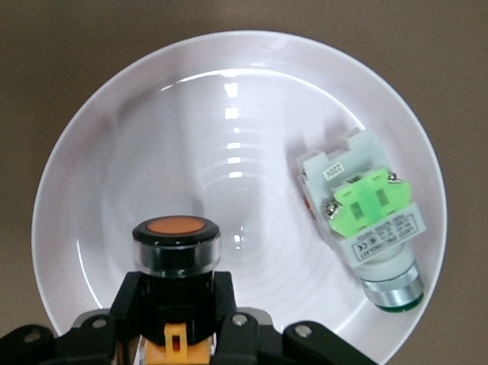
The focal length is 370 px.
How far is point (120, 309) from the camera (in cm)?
12.7
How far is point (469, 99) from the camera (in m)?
0.18
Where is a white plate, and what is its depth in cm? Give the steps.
Location: (198, 130)
Edge pixels: (44, 171), (444, 209)
Apparent size = sqrt((444 - 44)**2 + (209 - 171)**2) = 402 px
Physical size ~ 17.8 cm
Depth = focal length * physical size / apparent size = 370 * 17.8 / 402 = 16.4 cm
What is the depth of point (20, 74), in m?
0.16
